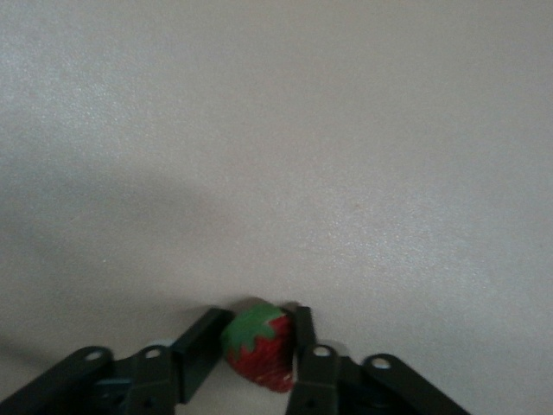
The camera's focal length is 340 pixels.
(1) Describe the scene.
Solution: A black two-fingered gripper at the bottom of the view has a red strawberry with a green top between its fingers. Behind it is a plain, pale grey surface with soft shadows and faint glare.
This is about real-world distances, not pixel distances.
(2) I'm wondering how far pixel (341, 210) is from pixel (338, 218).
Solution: approximately 0.4 cm
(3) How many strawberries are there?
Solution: There is one strawberry.
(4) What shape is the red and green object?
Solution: Rounded, tapering toward one end
